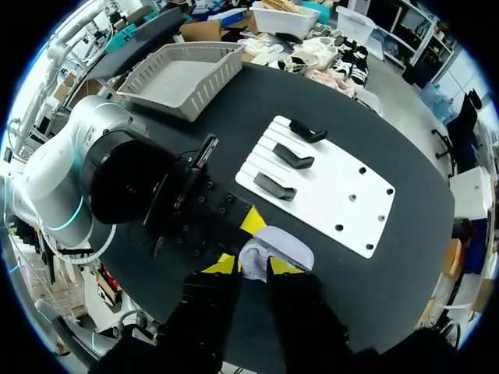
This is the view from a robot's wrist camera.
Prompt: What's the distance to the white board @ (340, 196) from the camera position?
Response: The white board @ (340, 196) sits about 26.3 cm away.

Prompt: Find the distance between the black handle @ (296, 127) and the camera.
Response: Maybe 26.6 cm.

